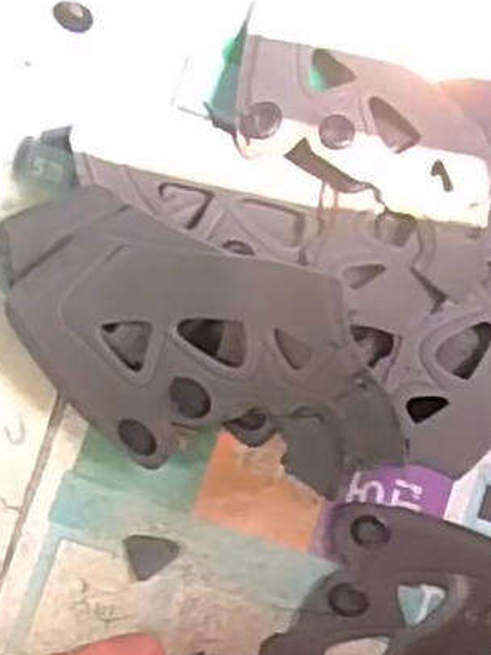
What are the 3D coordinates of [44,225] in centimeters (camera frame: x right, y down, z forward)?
(-10.6, -5.2, 53.7)

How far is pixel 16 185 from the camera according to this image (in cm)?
58.4

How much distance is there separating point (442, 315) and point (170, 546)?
0.670 feet

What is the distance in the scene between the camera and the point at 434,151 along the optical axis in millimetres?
579

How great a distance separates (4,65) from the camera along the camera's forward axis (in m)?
0.595

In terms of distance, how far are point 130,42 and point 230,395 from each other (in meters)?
0.230

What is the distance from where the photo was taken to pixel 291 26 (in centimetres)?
61.7

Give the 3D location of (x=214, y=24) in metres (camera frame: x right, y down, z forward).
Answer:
(-0.018, -0.179, 0.618)

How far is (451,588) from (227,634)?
13.8 centimetres

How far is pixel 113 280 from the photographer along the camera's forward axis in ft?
1.751

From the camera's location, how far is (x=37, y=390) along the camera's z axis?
1.854ft

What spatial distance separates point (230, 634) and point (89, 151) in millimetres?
283

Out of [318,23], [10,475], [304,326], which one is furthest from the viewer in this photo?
[318,23]

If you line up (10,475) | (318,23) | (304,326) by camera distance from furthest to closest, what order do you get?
(318,23), (10,475), (304,326)

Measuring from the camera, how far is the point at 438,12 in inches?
24.96

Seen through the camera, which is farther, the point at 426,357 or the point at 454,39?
the point at 454,39

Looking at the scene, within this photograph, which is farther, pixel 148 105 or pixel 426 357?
pixel 148 105

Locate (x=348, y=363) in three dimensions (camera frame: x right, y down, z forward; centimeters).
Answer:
(5.2, 1.8, 48.6)

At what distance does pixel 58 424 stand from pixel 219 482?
9.8 centimetres

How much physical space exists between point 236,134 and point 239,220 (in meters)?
0.053

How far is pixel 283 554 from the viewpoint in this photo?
562mm

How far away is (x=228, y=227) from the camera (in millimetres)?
560
